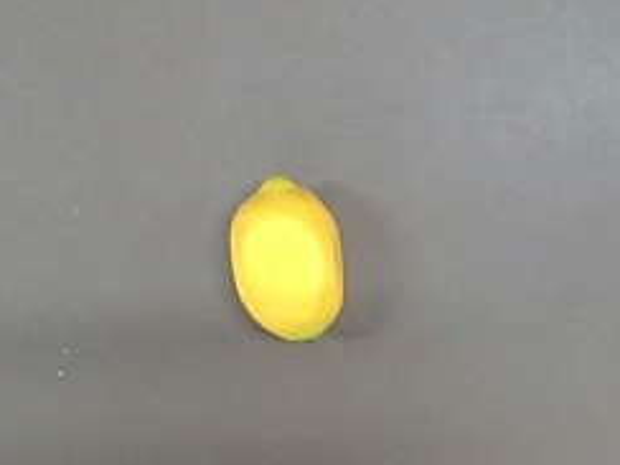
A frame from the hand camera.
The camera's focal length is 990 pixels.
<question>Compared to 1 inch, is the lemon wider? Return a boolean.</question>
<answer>True</answer>
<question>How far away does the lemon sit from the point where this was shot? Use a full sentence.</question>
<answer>In this image, the depth of the lemon is roughly 20.6 inches.</answer>
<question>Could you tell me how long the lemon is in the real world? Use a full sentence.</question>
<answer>The real-world length of the lemon comes to approximately 3.5 inches.</answer>
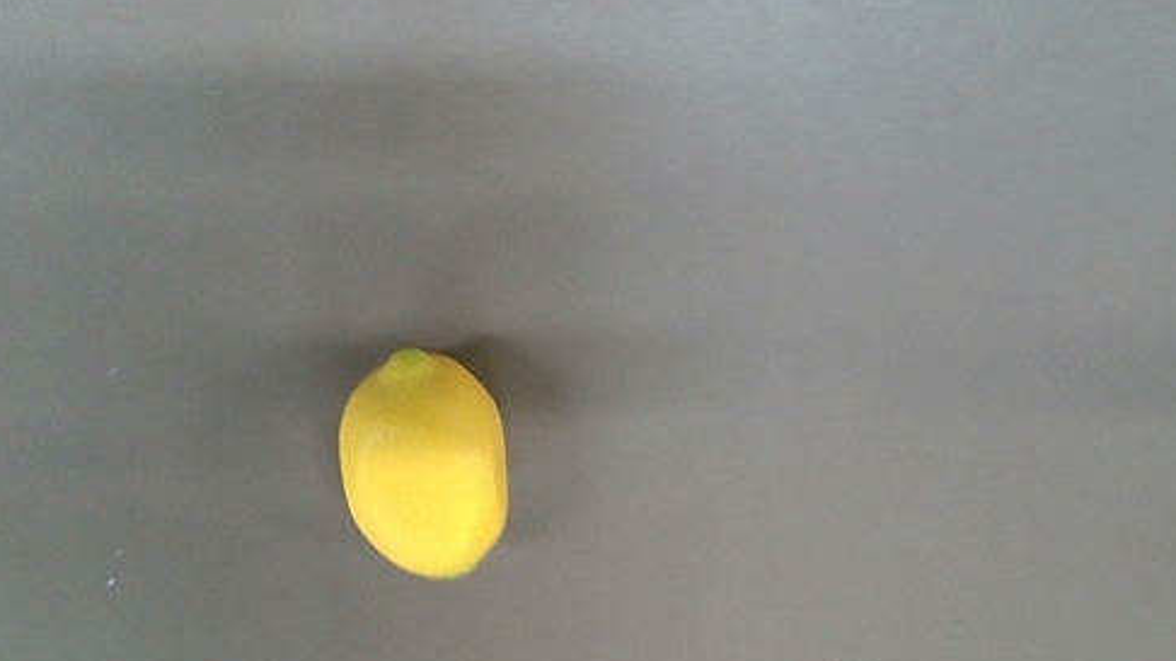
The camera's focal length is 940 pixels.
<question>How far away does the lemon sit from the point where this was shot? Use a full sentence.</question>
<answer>In this image, the depth of the lemon is roughly 13.0 inches.</answer>
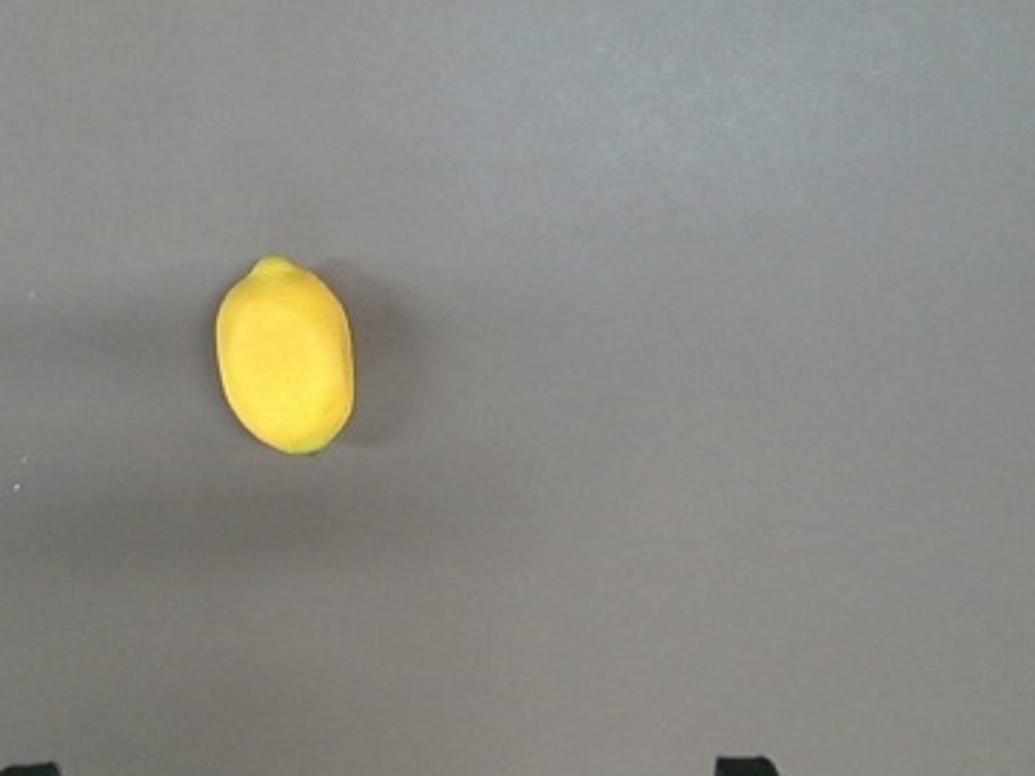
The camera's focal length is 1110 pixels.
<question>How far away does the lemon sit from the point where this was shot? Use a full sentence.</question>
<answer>In this image, the depth of the lemon is roughly 19.2 inches.</answer>
